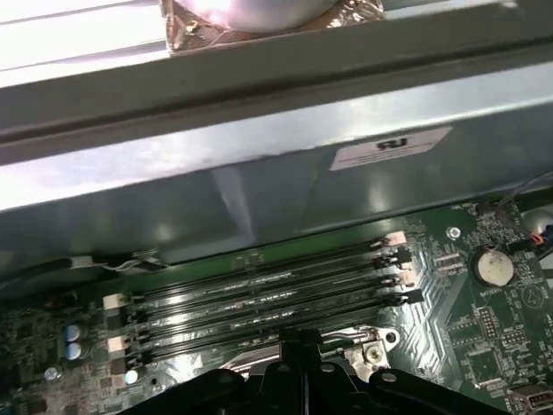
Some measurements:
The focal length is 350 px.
Input: Give the depth of pixel 507,349 relative to the camera. Tell me briefly.
Output: From the viewpoint of this photo, pixel 507,349 is 0.187 m away.
Input: Give the depth of pixel 205,347 relative to the camera. Tell me briefly.
Output: From the viewpoint of this photo, pixel 205,347 is 0.185 m away.
Input: Give the depth of pixel 172,304 relative to the camera. Tell me briefly.
Output: From the viewpoint of this photo, pixel 172,304 is 0.189 m away.
Input: Give the depth of pixel 357,357 relative to the camera. Tell me briefly.
Output: From the viewpoint of this photo, pixel 357,357 is 0.179 m away.
Input: Give the depth of pixel 171,306 relative to the camera. Tell me briefly.
Output: From the viewpoint of this photo, pixel 171,306 is 0.189 m away.
Input: Give the depth of pixel 198,388 relative to the camera. Tell me briefly.
Output: From the viewpoint of this photo, pixel 198,388 is 0.104 m away.
Input: Depth reading at pixel 521,305? Tell me briefly.
Output: From where the picture was taken, pixel 521,305 is about 0.193 m away.
